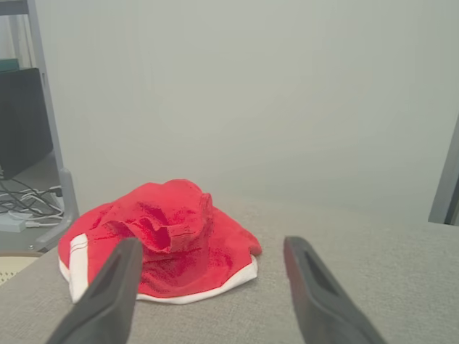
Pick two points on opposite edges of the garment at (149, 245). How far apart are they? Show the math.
Real span ≈ 19.7 cm
Endpoints: (58, 256), (250, 233)
Span in the image = √((250 − 58)² + (256 − 233)²) = 193 px
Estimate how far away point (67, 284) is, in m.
0.34
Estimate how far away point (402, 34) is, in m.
0.60
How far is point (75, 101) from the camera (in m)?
0.91
